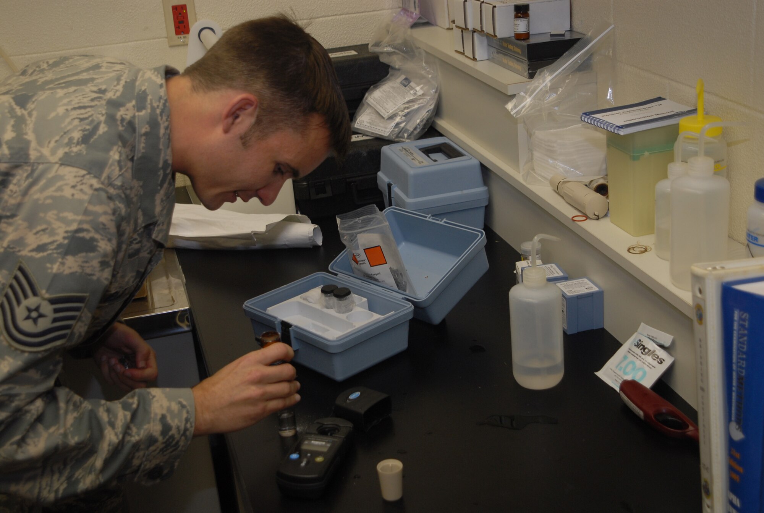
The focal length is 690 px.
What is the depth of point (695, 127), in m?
1.124
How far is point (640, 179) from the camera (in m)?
1.254
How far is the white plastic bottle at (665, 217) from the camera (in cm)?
117.4
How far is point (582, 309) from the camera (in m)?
1.354
